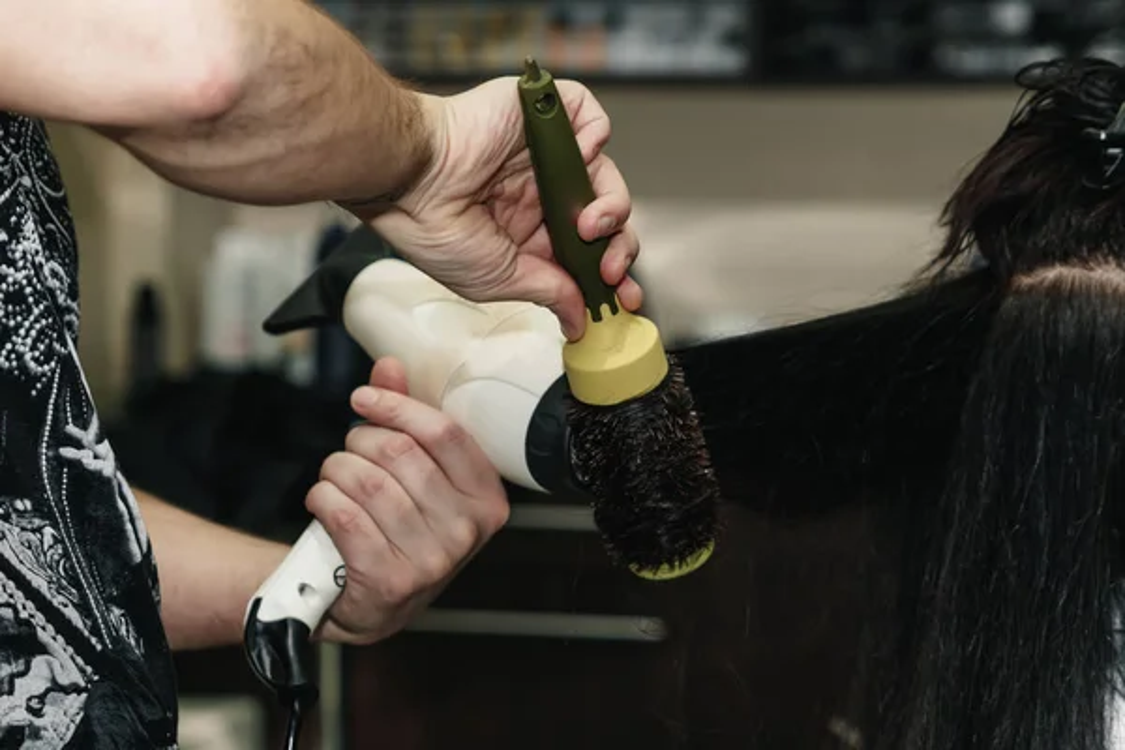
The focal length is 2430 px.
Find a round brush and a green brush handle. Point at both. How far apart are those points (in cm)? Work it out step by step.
Round brush: pixel (619, 381), depth ≈ 107.5 cm
Green brush handle: pixel (563, 186), depth ≈ 103.7 cm
Difference in the image plane ≈ 8.7 cm
Depth difference = 107.5 - 103.7 = 3.8 cm
Total distance = √(difference in the image plane² + depth difference²) = √(8.7² + 3.8²) = 9.5 cm
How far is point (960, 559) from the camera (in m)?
1.122
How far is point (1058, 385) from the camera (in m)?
1.102
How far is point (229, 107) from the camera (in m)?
0.903
